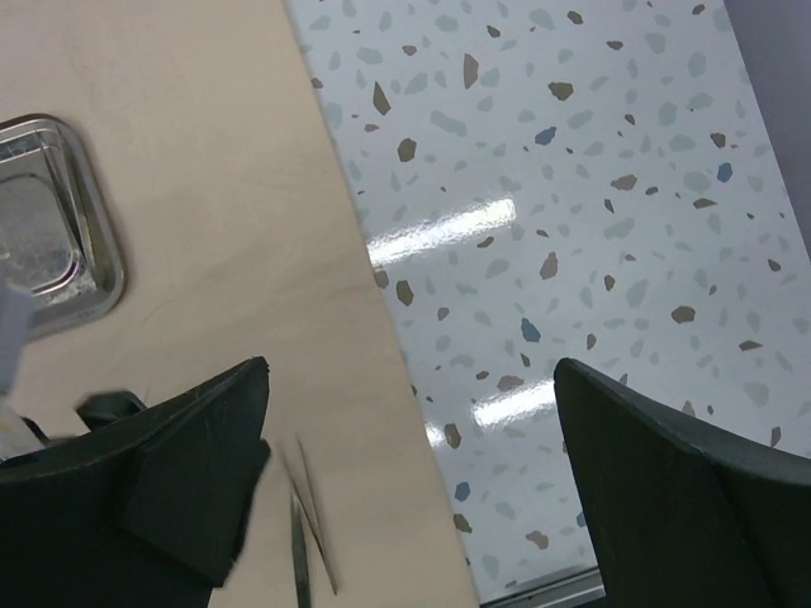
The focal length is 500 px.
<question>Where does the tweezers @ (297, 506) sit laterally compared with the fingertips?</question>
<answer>left by 92 millimetres</answer>
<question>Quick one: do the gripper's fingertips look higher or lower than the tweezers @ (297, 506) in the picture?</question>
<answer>higher</answer>
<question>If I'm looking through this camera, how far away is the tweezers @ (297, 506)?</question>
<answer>391 millimetres</answer>
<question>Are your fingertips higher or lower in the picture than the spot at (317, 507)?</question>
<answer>higher</answer>
